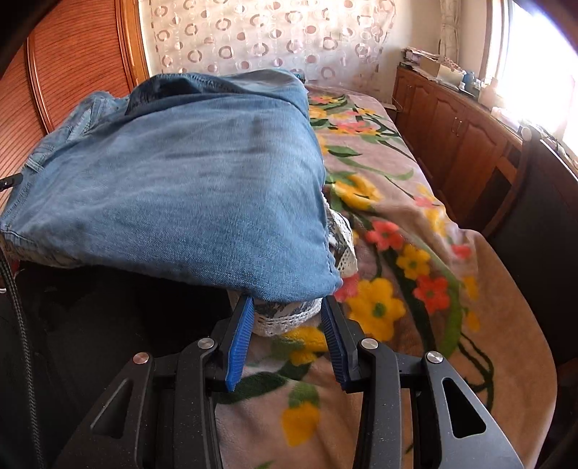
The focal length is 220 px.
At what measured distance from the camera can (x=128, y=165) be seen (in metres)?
0.134

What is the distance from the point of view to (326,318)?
9.9 centimetres

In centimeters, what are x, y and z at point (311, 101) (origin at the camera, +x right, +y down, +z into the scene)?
(11.5, -76.9, 97.7)

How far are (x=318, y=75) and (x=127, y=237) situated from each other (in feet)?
6.810

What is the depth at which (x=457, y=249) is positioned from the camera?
0.372 m

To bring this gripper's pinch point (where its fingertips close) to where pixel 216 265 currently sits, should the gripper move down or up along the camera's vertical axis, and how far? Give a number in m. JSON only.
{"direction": "up", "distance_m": 0.030}

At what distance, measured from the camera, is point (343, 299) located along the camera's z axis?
0.326 metres

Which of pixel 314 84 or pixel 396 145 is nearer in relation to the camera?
pixel 396 145

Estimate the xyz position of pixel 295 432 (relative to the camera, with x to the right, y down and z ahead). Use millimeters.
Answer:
(8, 219, 208)

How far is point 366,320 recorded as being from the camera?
30.9 centimetres

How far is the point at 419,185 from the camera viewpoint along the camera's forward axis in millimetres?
523

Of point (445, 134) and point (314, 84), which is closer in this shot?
point (445, 134)

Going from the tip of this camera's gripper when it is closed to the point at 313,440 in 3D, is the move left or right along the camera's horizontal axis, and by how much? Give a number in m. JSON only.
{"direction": "right", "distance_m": 0.029}

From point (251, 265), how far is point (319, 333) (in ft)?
0.738

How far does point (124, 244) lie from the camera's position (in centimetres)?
9.1

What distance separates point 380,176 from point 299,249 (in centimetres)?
48.8

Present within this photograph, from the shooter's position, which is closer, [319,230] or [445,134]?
[319,230]

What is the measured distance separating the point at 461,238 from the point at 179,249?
0.526m

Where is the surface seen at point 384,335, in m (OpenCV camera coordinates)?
(0.142, 0.126, 0.297)

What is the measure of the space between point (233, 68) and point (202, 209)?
2143 millimetres

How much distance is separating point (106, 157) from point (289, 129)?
16.0cm

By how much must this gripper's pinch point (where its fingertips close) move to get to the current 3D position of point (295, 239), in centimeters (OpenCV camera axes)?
(0.3, -4.3, -0.6)

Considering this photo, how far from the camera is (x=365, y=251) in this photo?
1.251ft

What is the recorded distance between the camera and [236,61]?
1.416m

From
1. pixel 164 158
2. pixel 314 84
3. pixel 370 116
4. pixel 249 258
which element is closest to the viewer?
pixel 249 258

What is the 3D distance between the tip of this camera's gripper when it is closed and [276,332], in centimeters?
7.4

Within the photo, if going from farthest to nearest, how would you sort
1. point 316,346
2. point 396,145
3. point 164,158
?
point 396,145
point 316,346
point 164,158
